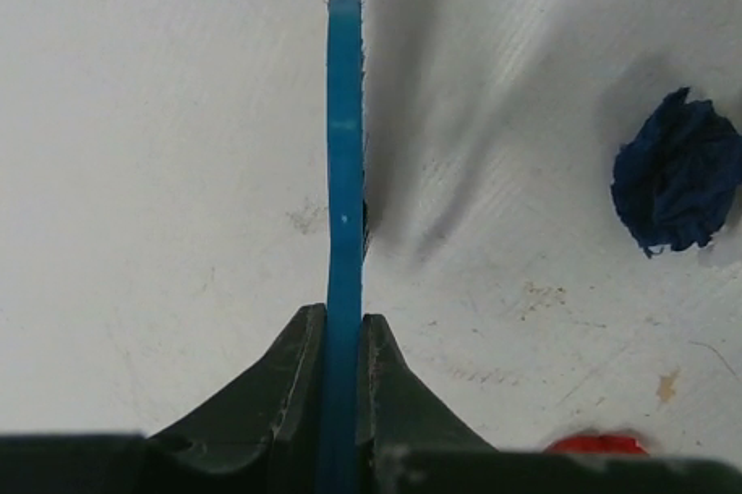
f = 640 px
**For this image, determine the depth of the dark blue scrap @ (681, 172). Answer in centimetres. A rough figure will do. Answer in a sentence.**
The camera sees the dark blue scrap @ (681, 172) at a depth of 18 centimeters.

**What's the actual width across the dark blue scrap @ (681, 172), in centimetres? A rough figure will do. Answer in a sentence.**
The real width of the dark blue scrap @ (681, 172) is roughly 4 centimeters.

